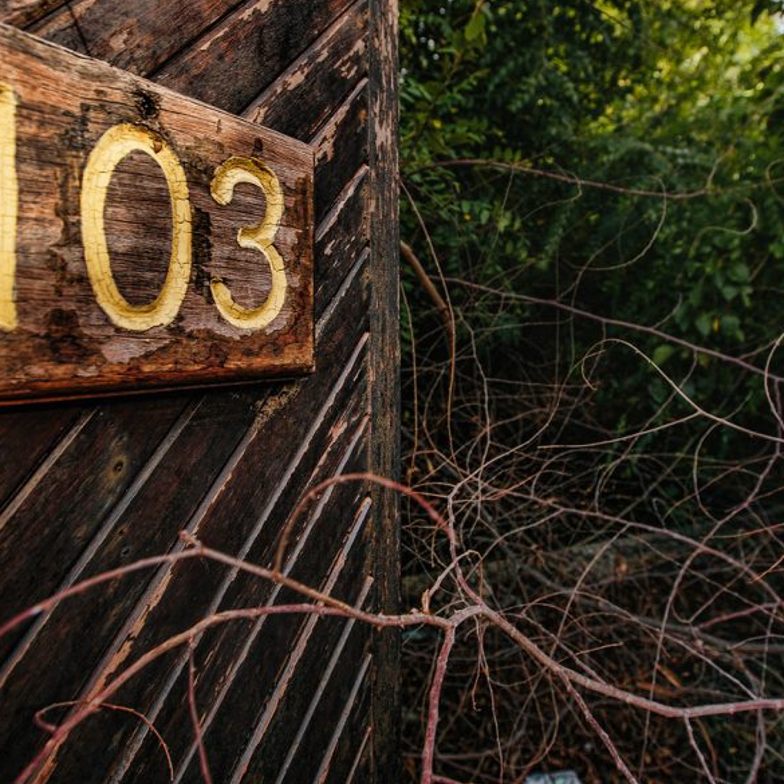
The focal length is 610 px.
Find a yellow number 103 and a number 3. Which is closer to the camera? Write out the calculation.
Yellow number 103: at (93, 196), depth ≈ 28.5 cm
Number 3: at (252, 241), depth ≈ 36.3 cm
Compare the depths: 28.5 < 36.3
Closer: yellow number 103
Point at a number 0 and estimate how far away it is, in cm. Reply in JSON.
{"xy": [95, 228], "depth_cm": 28.7}
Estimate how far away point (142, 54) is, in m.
0.33
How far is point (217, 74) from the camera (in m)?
0.36
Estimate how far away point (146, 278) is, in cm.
30.7
